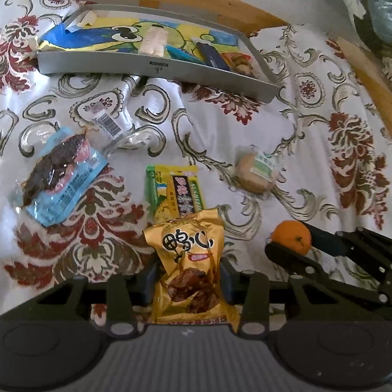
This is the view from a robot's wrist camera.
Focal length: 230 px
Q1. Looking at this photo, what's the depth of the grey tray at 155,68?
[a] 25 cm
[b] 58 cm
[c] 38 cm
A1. a

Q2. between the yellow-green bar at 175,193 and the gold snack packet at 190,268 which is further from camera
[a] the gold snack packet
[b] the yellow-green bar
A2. b

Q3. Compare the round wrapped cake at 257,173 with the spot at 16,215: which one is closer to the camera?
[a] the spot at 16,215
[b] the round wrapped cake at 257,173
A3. a

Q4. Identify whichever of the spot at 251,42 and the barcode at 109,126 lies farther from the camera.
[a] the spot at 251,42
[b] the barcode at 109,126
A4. a

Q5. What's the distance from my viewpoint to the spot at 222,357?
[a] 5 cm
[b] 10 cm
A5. a

